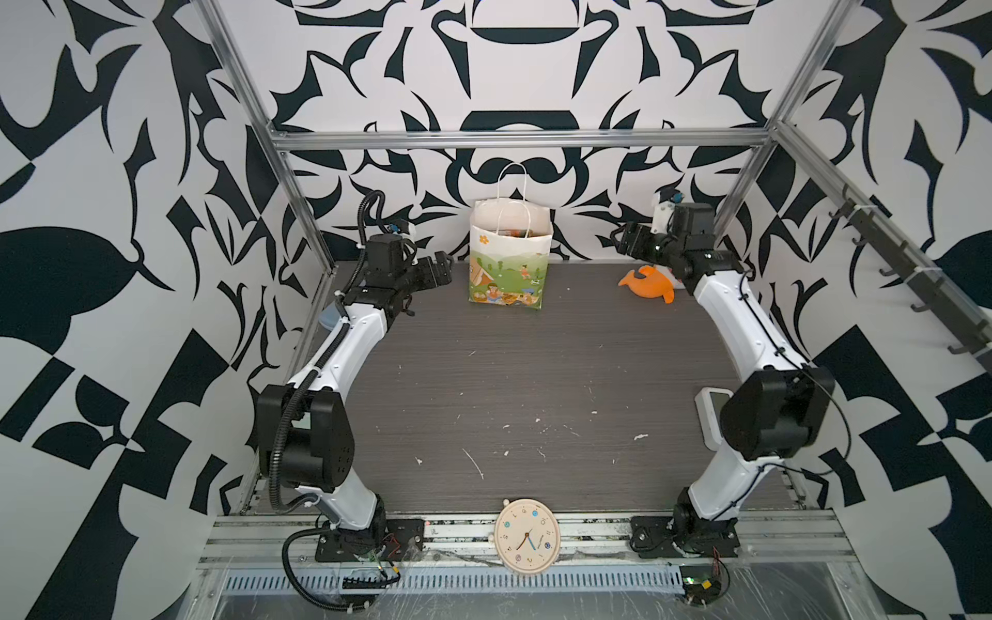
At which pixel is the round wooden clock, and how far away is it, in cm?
(526, 525), 75.0 cm
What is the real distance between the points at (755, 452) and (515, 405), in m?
0.52
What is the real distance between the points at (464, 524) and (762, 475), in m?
0.54
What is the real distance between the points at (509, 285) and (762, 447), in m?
0.66
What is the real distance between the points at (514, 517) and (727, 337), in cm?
51.0
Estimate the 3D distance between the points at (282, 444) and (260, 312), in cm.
66.1
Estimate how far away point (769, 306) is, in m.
0.96
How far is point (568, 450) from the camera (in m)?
0.87
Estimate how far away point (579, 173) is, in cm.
104.8
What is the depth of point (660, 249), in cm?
73.4
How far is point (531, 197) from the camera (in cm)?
109.7
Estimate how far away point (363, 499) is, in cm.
62.8
